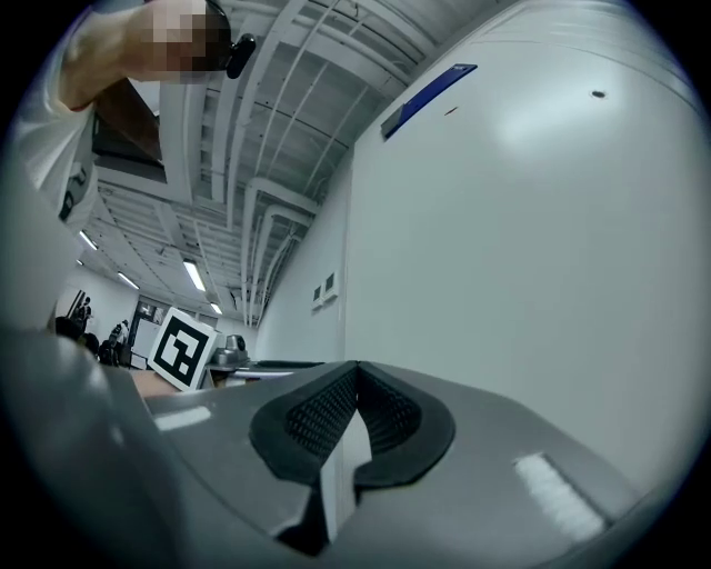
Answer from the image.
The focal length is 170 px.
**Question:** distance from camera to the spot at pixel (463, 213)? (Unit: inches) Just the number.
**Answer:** 5.7

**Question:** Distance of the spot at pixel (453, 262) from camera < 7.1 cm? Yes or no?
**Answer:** No.

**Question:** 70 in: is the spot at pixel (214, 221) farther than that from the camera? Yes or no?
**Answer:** No.

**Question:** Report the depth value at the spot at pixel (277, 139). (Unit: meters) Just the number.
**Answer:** 0.797

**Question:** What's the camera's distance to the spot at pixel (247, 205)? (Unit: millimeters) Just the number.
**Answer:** 967

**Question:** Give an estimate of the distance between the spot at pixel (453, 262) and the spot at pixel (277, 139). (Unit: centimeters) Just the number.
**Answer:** 122.4

